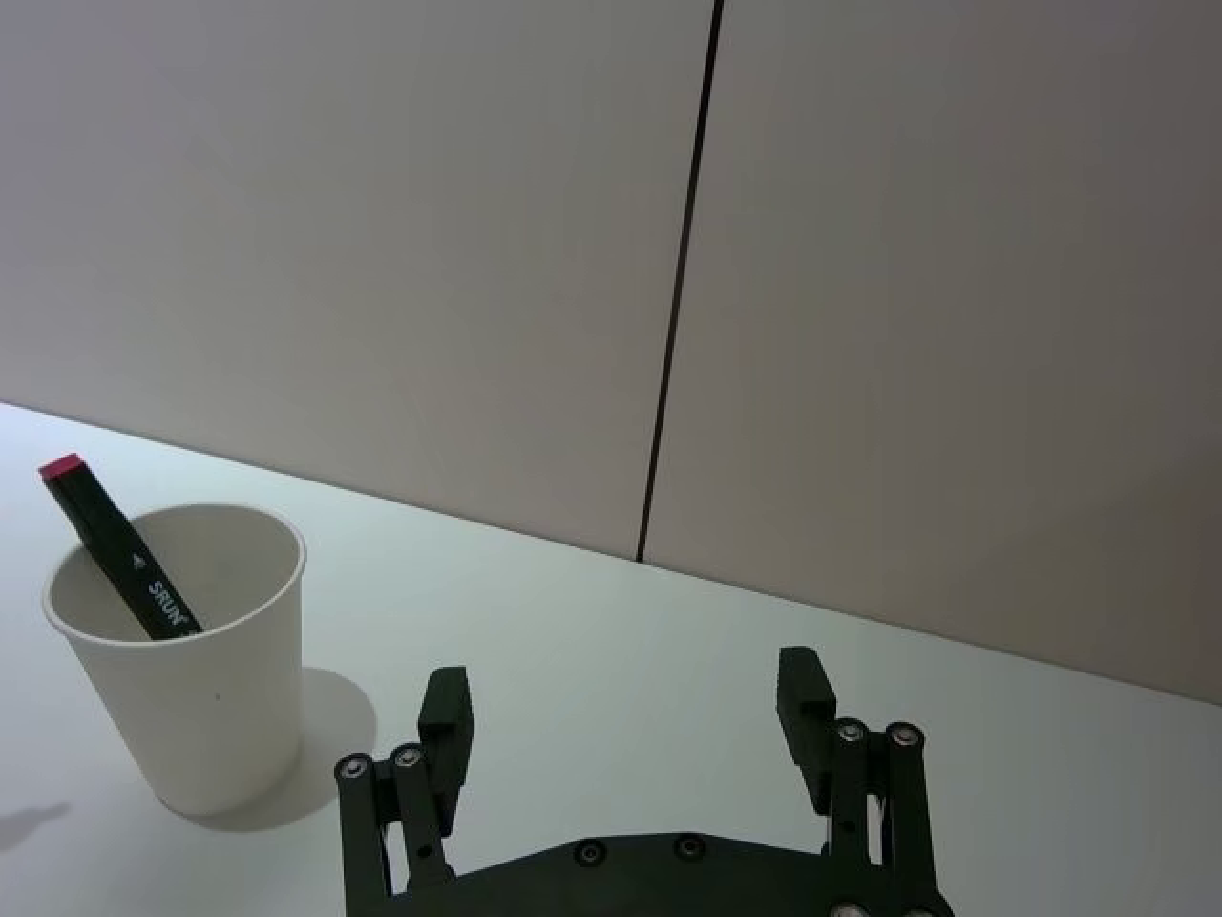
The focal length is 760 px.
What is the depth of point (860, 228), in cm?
36.5
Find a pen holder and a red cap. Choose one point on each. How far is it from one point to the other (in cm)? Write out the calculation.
Pen holder: pixel (186, 650), depth ≈ 25.5 cm
Red cap: pixel (63, 467), depth ≈ 27.9 cm
Gap in the image plane ≈ 8.6 cm
Depth gap = 27.9 − 25.5 = 2.4 cm
Straight-line distance = √(gap in the image plane² + depth gap²) = √(8.6² + 2.4²) = 8.9 cm
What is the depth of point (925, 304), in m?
0.37
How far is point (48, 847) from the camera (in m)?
0.32
